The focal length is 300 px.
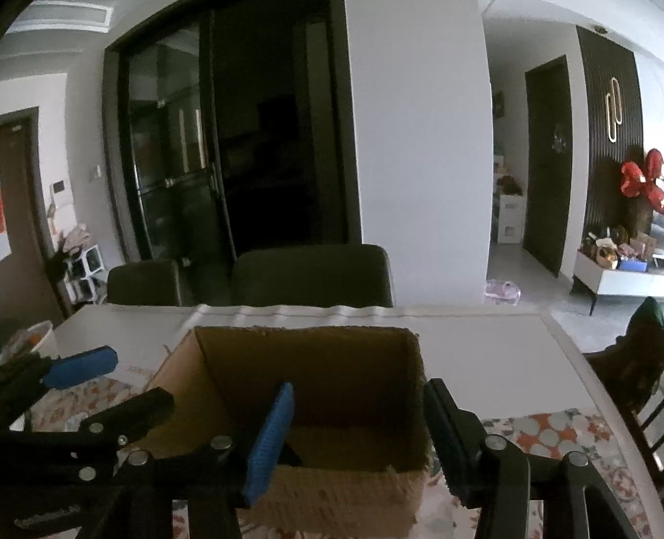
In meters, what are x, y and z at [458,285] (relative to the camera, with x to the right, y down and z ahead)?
(0.612, 0.071, 1.360)

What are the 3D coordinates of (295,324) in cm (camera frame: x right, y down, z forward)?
(-7.2, 10.6, 57.8)

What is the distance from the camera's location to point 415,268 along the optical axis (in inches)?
53.72

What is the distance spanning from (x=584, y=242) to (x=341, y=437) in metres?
2.430

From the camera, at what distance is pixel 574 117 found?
1587 mm

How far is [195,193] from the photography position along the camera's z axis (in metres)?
1.548

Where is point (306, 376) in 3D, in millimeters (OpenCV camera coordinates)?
(-28, 109, 292)

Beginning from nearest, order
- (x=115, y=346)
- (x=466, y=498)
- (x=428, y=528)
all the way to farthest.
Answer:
1. (x=466, y=498)
2. (x=428, y=528)
3. (x=115, y=346)

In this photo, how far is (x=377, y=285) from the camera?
2.067ft

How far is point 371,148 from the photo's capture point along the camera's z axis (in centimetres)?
119.2

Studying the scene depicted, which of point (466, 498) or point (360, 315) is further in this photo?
point (360, 315)

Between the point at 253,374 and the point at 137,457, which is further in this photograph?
the point at 253,374

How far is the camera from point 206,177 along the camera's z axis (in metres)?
1.496

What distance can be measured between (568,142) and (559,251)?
1.033 m

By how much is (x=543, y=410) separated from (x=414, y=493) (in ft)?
0.937

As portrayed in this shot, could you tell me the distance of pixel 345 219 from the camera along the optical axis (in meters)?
1.459

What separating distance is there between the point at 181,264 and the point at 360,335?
1806 millimetres

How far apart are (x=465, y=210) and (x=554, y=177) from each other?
1.894 meters

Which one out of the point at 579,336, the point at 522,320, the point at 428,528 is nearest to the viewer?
the point at 428,528

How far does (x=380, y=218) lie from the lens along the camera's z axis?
1305 millimetres

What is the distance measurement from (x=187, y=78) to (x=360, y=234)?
4.401 feet

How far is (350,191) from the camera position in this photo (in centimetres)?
127.9

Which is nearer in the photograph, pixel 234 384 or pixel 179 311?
pixel 234 384
